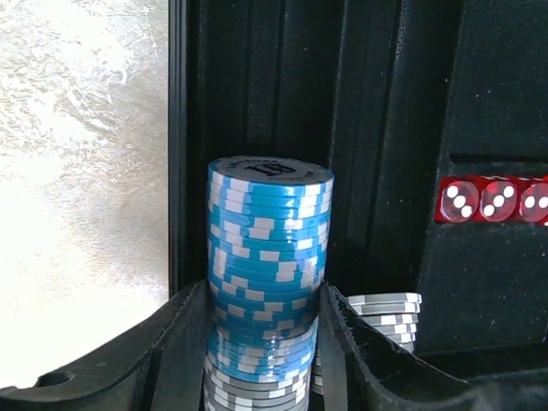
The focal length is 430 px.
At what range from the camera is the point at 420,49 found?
159 mm

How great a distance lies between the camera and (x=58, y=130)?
152mm

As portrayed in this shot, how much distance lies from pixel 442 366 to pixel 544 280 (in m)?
0.069

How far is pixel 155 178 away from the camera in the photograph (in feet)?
0.536

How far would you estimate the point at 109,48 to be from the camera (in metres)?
0.150

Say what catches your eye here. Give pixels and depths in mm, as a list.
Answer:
- briefcase (538,77): 183 mm

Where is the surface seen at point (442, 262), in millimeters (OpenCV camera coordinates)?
(76, 26, 192)

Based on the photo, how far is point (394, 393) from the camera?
6.3 centimetres

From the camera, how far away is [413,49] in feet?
0.523

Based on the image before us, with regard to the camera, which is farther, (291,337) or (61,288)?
(61,288)

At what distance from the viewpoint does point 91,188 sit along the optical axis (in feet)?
0.522

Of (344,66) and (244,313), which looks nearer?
(244,313)

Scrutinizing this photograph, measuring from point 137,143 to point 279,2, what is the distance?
0.230ft

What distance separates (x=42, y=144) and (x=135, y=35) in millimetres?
49

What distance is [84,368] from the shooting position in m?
0.079

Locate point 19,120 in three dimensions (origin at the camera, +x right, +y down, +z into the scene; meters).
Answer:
(-0.086, -0.029, 0.149)

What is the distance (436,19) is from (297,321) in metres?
0.118
